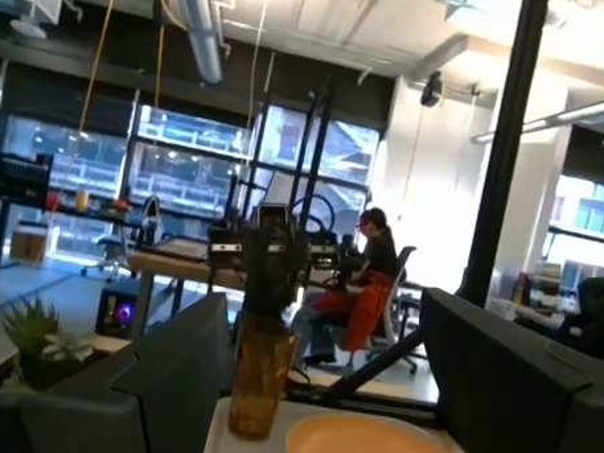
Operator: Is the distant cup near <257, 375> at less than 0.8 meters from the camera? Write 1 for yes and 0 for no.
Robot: 1
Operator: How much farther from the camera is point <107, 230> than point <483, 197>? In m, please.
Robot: 4.11 meters
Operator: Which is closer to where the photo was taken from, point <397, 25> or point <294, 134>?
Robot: point <397, 25>
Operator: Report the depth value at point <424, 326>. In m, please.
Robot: 0.10 meters
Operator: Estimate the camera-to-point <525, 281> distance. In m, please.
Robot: 4.22 meters
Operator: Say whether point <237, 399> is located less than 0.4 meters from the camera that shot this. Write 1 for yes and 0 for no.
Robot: 0
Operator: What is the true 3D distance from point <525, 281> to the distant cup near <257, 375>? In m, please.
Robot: 4.25 meters
